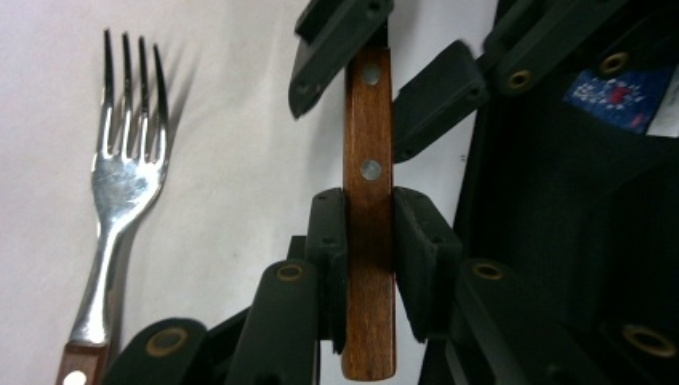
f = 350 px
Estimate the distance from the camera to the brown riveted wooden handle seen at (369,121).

The depth of the brown riveted wooden handle seen at (369,121) is 0.090 m.

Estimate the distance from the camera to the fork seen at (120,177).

The depth of the fork seen at (120,177) is 0.127 m.

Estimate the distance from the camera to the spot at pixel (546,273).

The depth of the spot at pixel (546,273) is 0.190 m.

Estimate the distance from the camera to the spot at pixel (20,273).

The depth of the spot at pixel (20,273) is 0.119 m.

